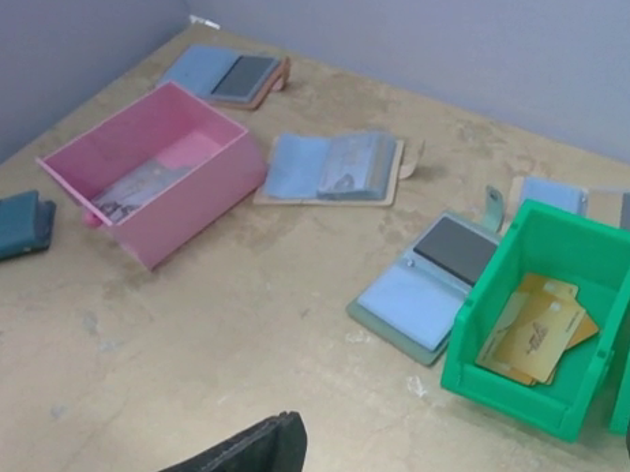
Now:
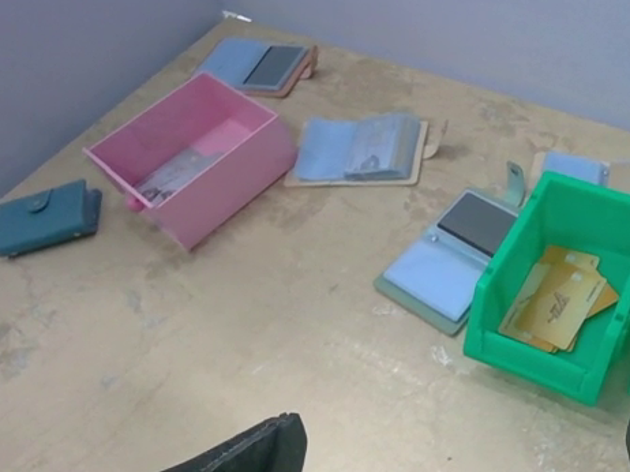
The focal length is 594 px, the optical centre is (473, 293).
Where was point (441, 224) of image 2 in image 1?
[417, 248]
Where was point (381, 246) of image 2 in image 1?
[354, 269]
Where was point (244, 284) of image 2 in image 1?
[210, 307]
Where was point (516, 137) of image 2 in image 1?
[493, 159]
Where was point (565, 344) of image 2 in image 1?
[544, 376]
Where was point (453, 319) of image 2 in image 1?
[429, 349]
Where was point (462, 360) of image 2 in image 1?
[439, 392]
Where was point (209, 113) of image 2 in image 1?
[174, 124]
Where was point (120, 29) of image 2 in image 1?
[79, 31]
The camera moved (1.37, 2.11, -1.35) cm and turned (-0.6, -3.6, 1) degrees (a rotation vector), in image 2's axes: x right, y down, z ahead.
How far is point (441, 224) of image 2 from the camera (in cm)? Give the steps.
In image 1: (417, 248)
Lens distortion: small
Corrected for the turn = (417, 248) rotated by (0.6, 3.6, -1) degrees = (454, 243)
Shift in y = 243 − 224 = 19 px
Pixels from centre = 243 − 293 = -50 px
Depth = (focal length × move down − pixels from centre × move ahead) ÷ shift = (594 × 2.11 − (-50) × (-1.35)) ÷ 19 = (1253.34 − 67.5) ÷ 19 = 1185.84 ÷ 19 = 62.4 cm
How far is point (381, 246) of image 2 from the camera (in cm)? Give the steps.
In image 1: (354, 269)
Lens distortion: small
Corrected for the turn = (354, 269) rotated by (0.6, 3.6, -1) degrees = (392, 265)
Shift in y = 265 − 246 = 19 px
Pixels from centre = 265 − 293 = -28 px
Depth = (focal length × move down − pixels from centre × move ahead) ÷ shift = (594 × 2.11 − (-28) × (-1.35)) ÷ 19 = (1253.34 − 37.8) ÷ 19 = 1215.54 ÷ 19 = 64.0 cm
